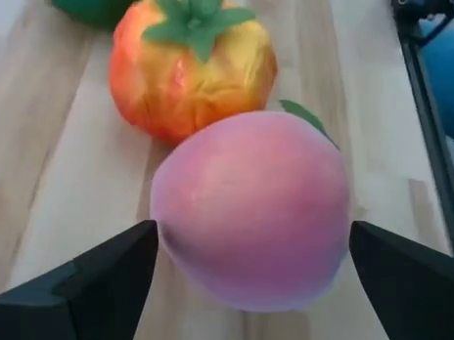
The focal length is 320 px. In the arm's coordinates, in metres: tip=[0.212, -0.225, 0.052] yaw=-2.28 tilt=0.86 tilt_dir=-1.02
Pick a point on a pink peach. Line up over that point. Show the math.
Pink peach: pixel (252, 220)
Where the gripper would land: (256, 234)
Offset right in the image ≈ -0.006 m
Offset up in the image ≈ 0.000 m
Image right, in the arm's axes = (cos(yaw), sin(yaw)) = (cos(-2.28), sin(-2.28)) = (-0.651, -0.759)
Image up, in the arm's axes = (-sin(yaw), cos(yaw)) = (0.759, -0.651)
Move = offset right × image right + offset up × image up = -0.006 × (-0.651, -0.759) + 0.000 × (0.759, -0.651) = (0.004, 0.005) m
Goal = tip + move = (0.212, -0.225) + (0.004, 0.005) = (0.216, -0.220) m
Length of the move = √(0.004² + 0.005²) = 0.006 m
Lined up before the move (within 0.02 m)? 0.006 < 0.02, so yes
